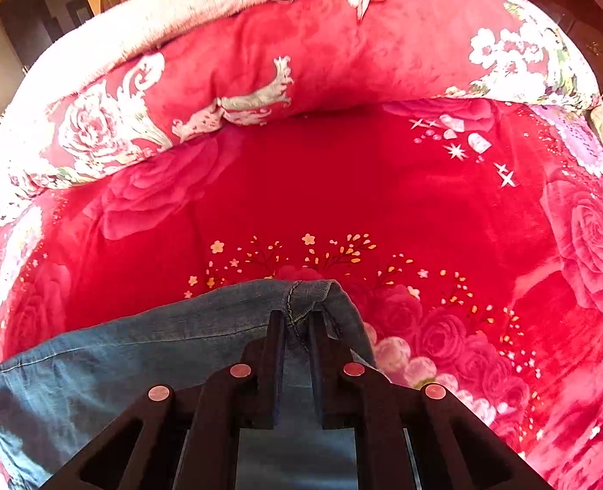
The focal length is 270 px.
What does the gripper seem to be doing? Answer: It seems to be gripping the edge of a blue denim garment, perhaps to fold or move it.
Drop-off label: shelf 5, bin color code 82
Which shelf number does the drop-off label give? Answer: Shelf 5
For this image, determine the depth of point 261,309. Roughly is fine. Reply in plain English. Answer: The camera depth at point 261,309 is 14 centimetres.
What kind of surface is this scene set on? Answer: It is set on a soft, bright red cover with a floral pattern, probably on a bed.
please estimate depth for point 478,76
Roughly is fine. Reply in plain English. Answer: Looking through the camera, point 478,76 is about 24 centimetres away.
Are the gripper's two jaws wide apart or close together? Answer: Close together
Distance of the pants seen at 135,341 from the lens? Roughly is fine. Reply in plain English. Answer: In camera coordinates, the pants seen at 135,341 have a depth of 14 centimetres.
